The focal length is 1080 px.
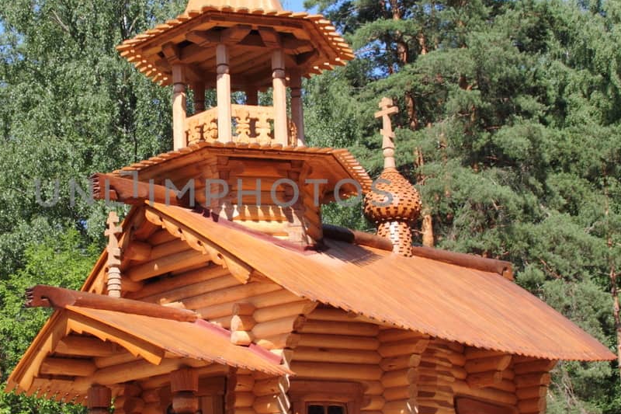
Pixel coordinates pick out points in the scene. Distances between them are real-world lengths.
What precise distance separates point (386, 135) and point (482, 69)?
12.7 metres

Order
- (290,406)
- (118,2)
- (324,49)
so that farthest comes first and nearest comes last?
(118,2) > (324,49) > (290,406)

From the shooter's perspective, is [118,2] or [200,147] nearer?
[200,147]

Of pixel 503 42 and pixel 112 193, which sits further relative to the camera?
pixel 503 42

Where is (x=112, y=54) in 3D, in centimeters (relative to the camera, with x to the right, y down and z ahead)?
(-542, -418, 2934)

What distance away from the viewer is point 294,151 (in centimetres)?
1625

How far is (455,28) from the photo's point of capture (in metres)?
33.6

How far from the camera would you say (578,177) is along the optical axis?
3308 centimetres

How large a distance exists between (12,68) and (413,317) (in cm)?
1883

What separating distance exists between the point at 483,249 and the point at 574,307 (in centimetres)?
283

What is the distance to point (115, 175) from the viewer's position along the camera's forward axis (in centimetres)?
1577

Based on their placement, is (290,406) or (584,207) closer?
(290,406)

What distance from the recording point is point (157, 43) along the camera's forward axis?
673 inches

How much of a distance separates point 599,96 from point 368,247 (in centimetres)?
1718

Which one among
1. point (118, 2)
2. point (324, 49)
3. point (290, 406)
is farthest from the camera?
point (118, 2)

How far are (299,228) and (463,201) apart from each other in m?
14.5

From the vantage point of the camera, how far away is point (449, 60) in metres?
31.7

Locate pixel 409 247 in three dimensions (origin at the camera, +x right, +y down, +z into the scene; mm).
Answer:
(1807, 741, 20235)

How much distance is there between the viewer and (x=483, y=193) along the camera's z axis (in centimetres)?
2978

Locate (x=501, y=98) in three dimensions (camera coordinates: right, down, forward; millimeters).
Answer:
(5845, -3347, 33941)

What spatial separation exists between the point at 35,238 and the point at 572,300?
47.1 ft

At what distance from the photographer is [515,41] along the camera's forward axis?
3558cm

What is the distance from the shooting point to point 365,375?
1534cm
